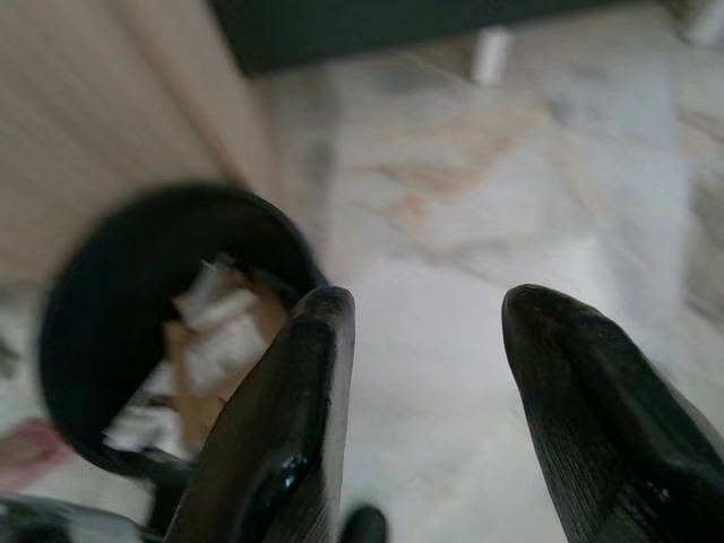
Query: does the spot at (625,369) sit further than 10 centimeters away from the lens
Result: nope
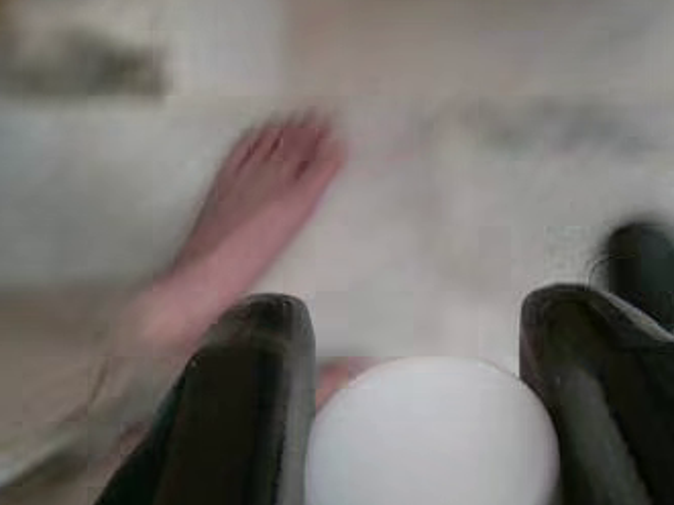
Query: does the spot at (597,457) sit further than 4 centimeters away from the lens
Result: yep
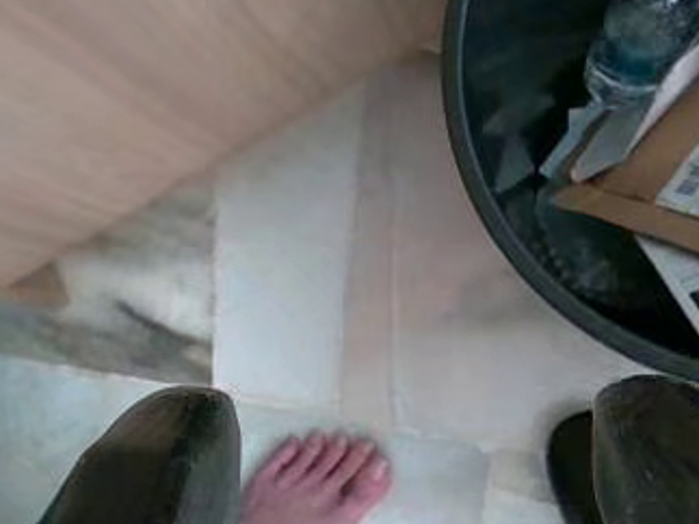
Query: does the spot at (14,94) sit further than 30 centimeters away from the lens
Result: yep
